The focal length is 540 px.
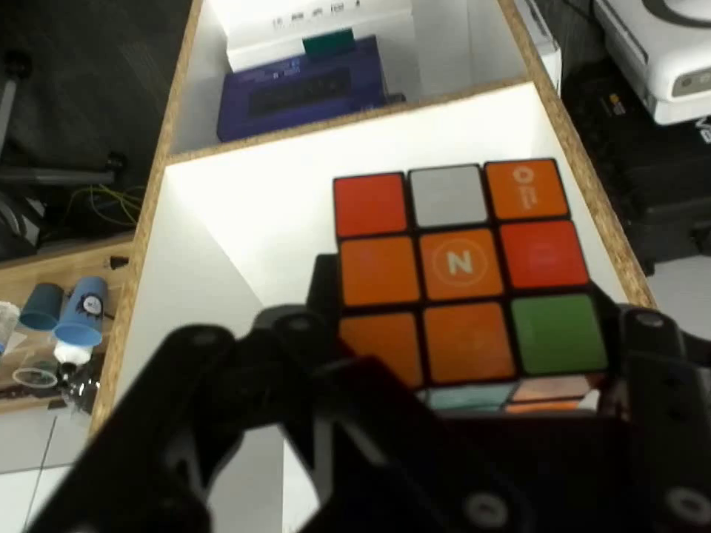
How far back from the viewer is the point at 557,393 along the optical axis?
0.432 feet

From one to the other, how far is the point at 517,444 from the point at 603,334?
2.20 inches

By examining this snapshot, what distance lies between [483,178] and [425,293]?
43mm

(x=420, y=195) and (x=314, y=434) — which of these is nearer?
(x=314, y=434)

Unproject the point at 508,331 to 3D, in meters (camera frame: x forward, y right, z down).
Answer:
(0.132, 0.037, 0.016)

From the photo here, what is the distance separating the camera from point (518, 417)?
0.094 meters

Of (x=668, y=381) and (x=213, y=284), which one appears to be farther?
(x=213, y=284)

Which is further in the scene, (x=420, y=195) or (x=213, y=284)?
(x=213, y=284)

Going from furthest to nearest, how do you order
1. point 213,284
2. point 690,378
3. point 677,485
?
1. point 213,284
2. point 690,378
3. point 677,485

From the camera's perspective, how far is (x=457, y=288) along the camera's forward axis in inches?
5.46

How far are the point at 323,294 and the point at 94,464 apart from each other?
0.227 feet

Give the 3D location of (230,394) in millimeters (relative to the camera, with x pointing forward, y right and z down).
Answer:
(111, -26, 26)

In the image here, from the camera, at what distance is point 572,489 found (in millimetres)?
79

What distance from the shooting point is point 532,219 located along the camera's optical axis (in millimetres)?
149

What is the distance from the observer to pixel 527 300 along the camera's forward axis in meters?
0.136

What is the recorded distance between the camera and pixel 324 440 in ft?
0.324

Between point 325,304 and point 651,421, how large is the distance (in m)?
0.075

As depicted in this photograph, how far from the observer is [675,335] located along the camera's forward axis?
0.119 metres

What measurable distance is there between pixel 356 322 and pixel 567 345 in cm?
5.0

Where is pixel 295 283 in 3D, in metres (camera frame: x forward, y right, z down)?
(0.557, -0.062, 0.018)

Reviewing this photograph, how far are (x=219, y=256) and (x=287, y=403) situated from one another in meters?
0.416

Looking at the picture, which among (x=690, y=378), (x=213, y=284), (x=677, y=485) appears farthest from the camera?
(x=213, y=284)

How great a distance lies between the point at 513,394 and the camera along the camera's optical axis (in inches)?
5.13
